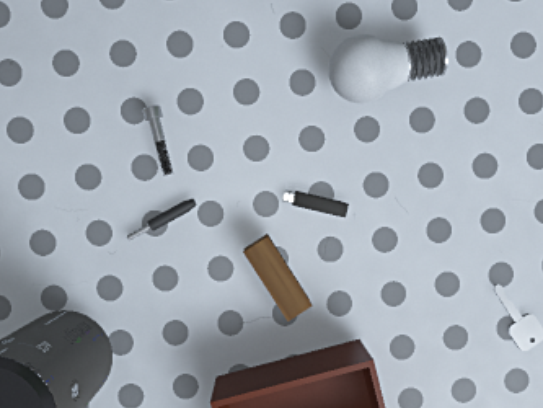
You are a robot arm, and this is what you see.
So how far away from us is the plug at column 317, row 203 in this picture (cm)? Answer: 41.1 centimetres.
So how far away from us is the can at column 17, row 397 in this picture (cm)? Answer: 29.5 centimetres.
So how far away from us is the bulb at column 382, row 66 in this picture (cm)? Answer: 37.4 centimetres.
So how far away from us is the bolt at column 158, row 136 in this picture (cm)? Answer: 40.4 centimetres.
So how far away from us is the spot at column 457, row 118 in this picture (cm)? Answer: 41.8 centimetres.
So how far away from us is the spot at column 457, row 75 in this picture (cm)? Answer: 41.7 centimetres.
